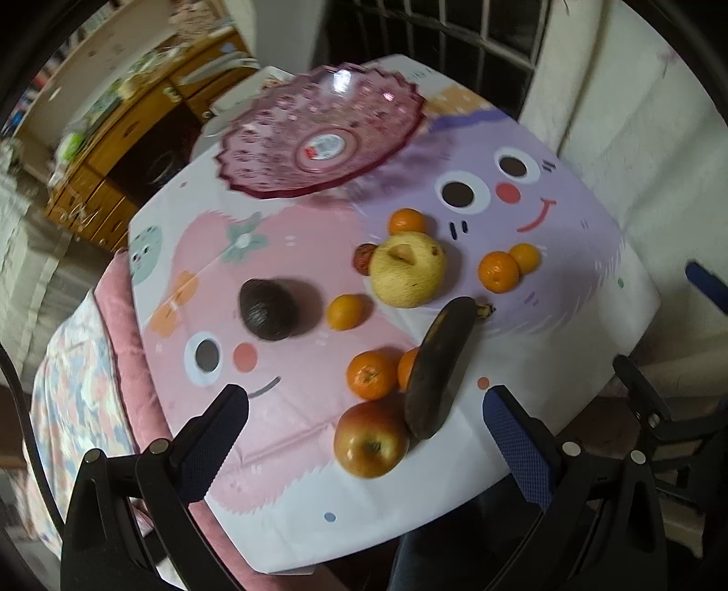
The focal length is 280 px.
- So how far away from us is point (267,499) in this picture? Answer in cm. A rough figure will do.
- 25 cm
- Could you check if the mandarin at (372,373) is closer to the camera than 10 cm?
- No
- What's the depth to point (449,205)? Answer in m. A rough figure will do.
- 0.30 m
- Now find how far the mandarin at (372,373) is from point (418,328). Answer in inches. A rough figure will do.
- 3 in
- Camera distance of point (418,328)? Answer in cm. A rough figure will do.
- 27 cm
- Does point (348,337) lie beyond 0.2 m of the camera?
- Yes
